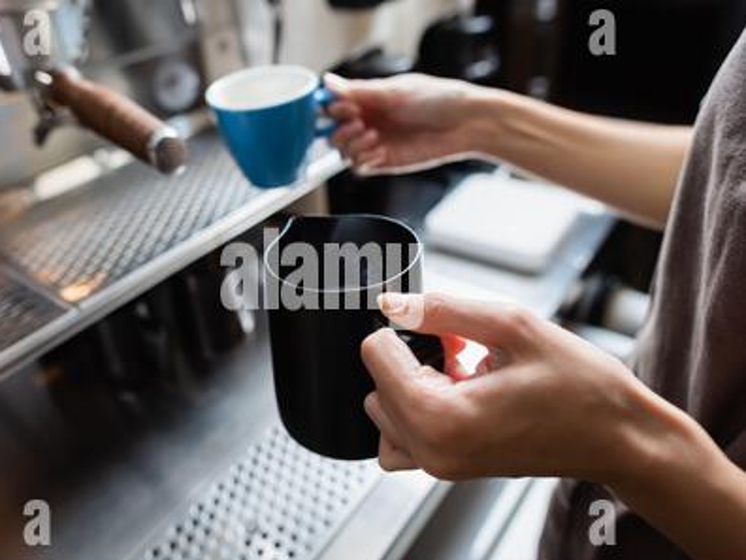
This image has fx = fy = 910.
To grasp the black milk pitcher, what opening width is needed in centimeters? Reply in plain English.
9.0 cm

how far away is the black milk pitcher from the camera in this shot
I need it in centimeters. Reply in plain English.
Somewhere near 45.6 cm.

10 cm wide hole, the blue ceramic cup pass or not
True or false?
true

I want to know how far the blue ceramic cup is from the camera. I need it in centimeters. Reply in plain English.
Its depth is about 55.6 cm.

